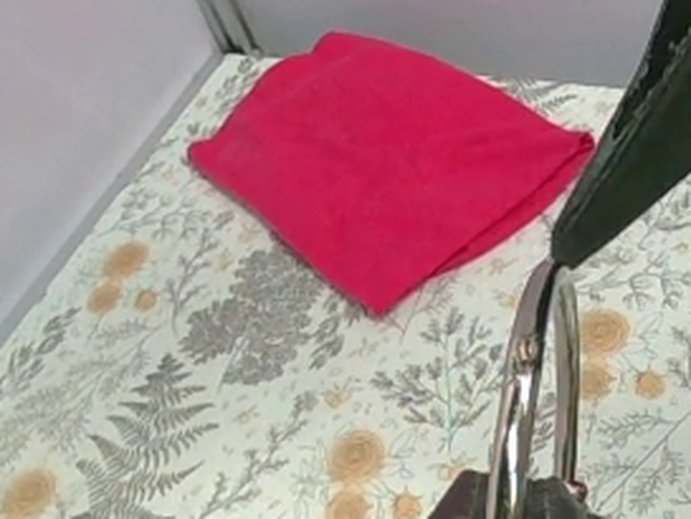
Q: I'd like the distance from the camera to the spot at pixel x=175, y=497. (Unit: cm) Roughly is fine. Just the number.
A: 67
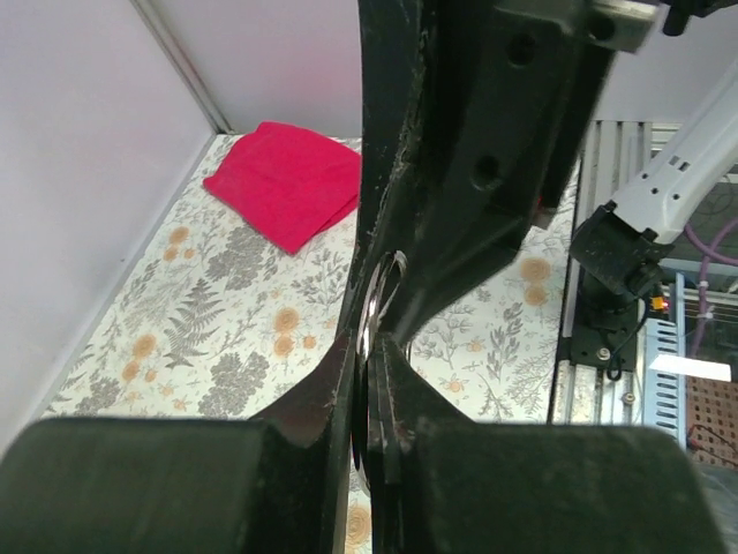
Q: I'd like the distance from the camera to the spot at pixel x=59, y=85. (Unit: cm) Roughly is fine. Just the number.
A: 66
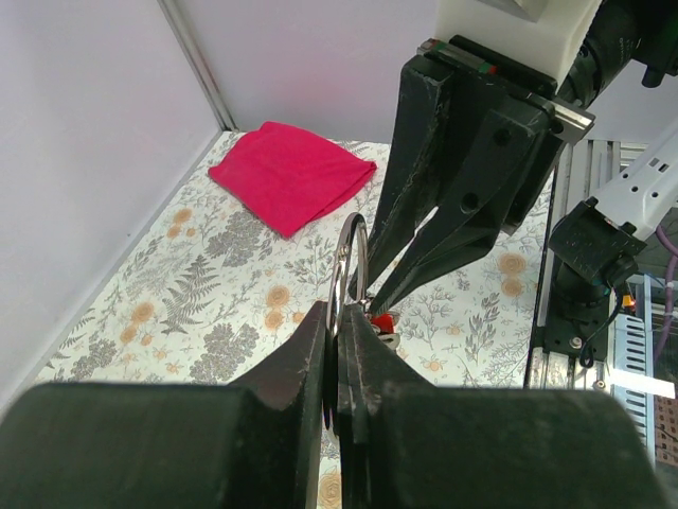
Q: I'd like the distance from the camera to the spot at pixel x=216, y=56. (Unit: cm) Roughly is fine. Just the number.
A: 85
